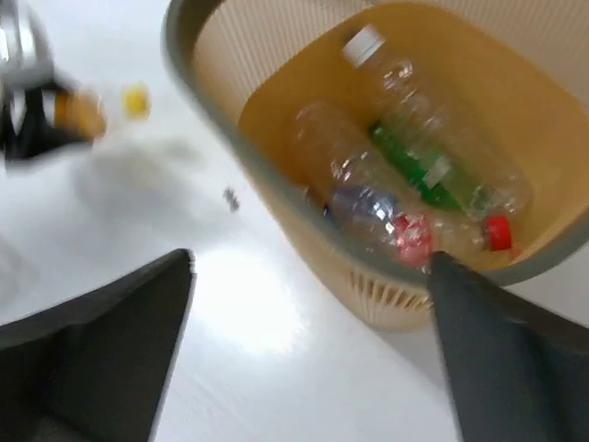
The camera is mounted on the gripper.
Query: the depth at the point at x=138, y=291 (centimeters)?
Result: 11.0 centimeters
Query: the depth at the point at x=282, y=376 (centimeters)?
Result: 45.9 centimeters
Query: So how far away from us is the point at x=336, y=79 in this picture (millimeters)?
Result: 400 millimeters
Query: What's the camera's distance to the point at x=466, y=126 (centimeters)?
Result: 41.1 centimeters
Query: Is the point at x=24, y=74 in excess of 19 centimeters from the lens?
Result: yes
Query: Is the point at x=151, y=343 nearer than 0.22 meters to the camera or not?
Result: yes
